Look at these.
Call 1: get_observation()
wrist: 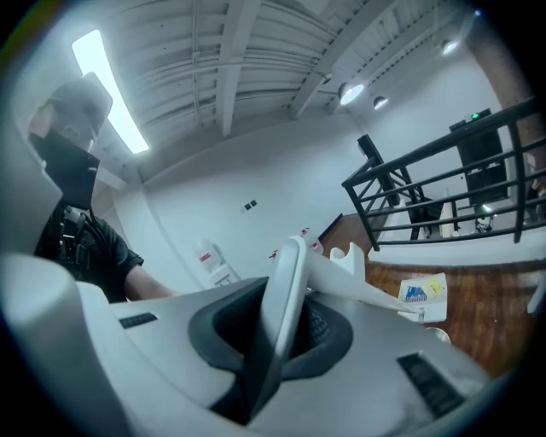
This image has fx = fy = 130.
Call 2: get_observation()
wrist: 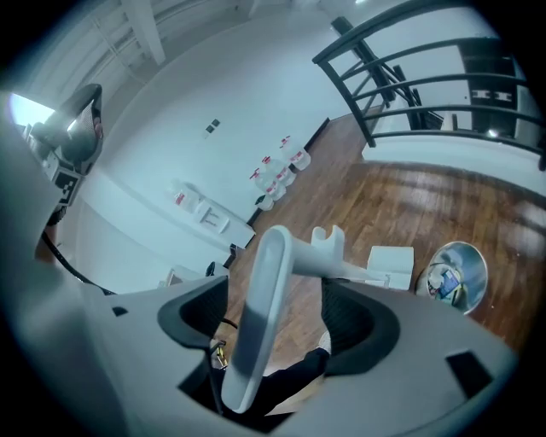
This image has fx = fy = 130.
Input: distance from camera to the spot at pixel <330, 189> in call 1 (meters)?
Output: 2.75
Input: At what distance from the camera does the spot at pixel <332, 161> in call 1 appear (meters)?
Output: 2.90
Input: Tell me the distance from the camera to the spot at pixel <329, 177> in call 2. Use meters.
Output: 1.30
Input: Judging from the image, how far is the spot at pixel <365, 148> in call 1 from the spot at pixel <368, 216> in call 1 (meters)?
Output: 1.16
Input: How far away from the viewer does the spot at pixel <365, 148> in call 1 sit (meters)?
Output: 1.53
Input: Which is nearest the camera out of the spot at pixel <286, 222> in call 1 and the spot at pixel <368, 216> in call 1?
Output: spot at pixel <368, 216> in call 1
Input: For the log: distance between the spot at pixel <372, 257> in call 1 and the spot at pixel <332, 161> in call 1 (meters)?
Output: 2.51
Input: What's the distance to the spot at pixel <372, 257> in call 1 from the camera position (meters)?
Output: 1.22
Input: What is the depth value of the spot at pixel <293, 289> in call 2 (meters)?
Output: 0.92
